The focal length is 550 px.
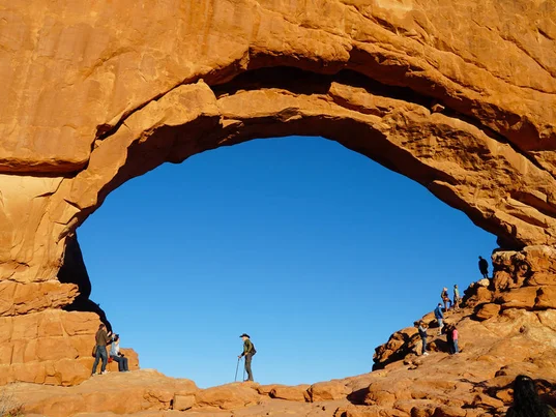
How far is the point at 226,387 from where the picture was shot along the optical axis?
1584cm

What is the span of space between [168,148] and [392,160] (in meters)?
9.44

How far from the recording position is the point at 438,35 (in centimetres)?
2033

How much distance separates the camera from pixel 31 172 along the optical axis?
15406 mm

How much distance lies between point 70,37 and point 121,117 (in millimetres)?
2605

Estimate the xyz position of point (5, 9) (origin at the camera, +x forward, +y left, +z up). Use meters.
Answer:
(15.17, 7.55, 5.51)

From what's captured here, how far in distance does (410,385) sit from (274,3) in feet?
41.9

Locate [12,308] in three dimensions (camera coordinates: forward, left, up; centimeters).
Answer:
(1466, 710, -269)

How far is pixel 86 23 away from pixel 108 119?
2882mm

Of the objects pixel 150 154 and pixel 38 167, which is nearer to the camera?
pixel 38 167

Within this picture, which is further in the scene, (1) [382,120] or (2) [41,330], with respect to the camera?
(1) [382,120]

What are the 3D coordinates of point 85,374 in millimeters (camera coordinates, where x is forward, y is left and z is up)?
(15190, 5333, -4586)

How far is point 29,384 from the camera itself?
14266 millimetres

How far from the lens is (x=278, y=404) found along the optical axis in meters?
15.8

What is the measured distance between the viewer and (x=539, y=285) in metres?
20.1

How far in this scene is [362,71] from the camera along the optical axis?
20428 mm

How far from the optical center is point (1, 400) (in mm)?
12370

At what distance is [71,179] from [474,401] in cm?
1233

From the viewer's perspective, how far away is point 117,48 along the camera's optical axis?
16238 mm

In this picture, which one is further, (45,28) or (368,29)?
(368,29)

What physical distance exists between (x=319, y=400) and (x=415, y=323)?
406 inches
